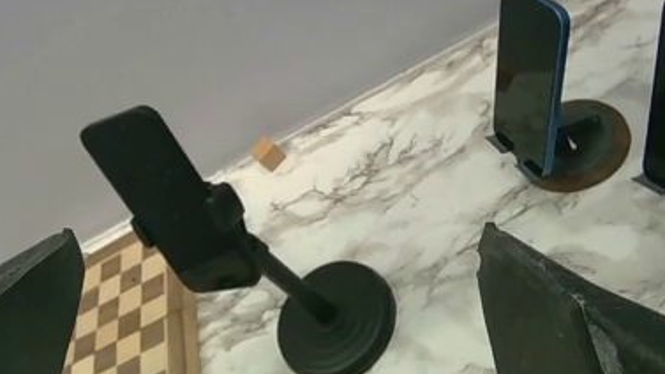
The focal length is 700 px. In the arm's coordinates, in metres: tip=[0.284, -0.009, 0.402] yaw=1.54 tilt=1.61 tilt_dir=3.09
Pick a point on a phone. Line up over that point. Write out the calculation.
Phone: at (147, 180)
Where the gripper would land: below the picture
Offset right in the picture ≈ -0.192 m
Offset up in the picture ≈ 0.206 m
Picture right, in the arm's axes = (cos(yaw), sin(yaw)) = (cos(1.54), sin(1.54)) = (0.031, 1.000)
Picture up, in the arm's axes = (-sin(yaw), cos(yaw)) = (-1.000, 0.031)
Move = offset right * picture right + offset up * picture up = -0.192 * (0.031, 1.000) + 0.206 * (-1.000, 0.031) = (-0.212, -0.186) m
Target = tip + move = (0.284, -0.009) + (-0.212, -0.186) = (0.072, -0.195) m
Distance to move = sqrt((-0.212)^2 + (-0.186)^2) = 0.282 m
Lined up to begin with (within 0.02 m)? 0.282 >= 0.02, so no
